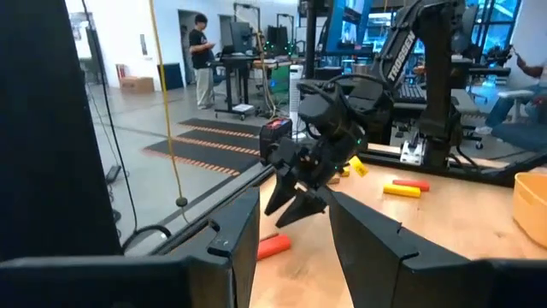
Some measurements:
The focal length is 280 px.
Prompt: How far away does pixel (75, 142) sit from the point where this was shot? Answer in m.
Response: 1.30 metres.

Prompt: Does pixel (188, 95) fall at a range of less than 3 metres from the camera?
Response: Nope.

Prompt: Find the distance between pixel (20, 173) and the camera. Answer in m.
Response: 1.10 metres.

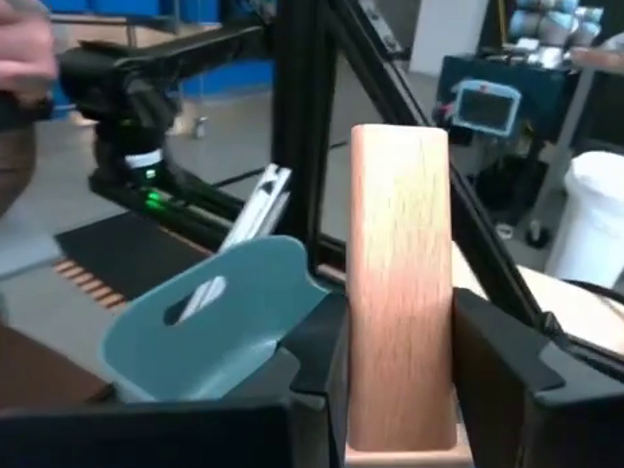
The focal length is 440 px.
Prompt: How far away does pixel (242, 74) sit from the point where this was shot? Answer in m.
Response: 3.57 metres.

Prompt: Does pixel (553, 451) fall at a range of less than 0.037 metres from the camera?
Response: Nope.

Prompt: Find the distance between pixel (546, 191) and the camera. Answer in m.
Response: 2.19 metres.

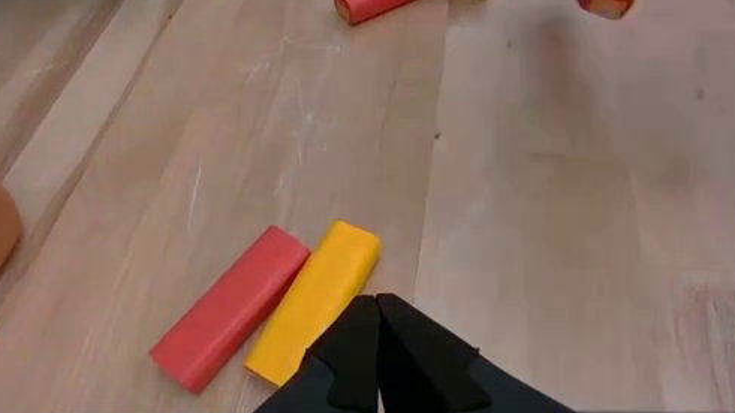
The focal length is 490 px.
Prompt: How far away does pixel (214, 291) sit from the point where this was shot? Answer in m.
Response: 0.20 metres.

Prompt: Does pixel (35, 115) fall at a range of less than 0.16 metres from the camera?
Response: Nope.

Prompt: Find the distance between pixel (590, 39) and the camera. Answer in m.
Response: 0.30 metres.

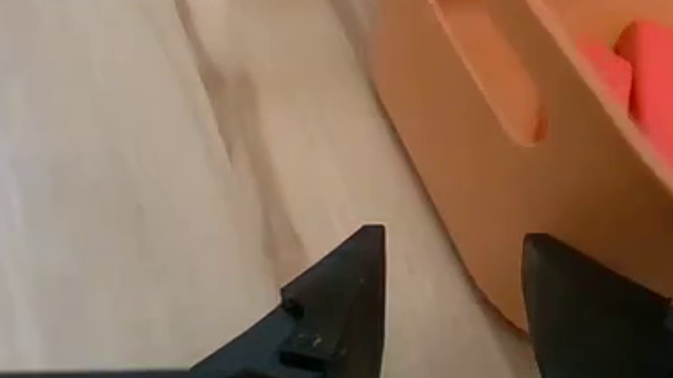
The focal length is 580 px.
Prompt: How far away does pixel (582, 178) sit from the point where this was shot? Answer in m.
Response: 0.09 metres.

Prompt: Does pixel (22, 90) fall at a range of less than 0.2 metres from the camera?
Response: Yep.

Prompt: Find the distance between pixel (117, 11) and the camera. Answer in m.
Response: 0.17 metres.

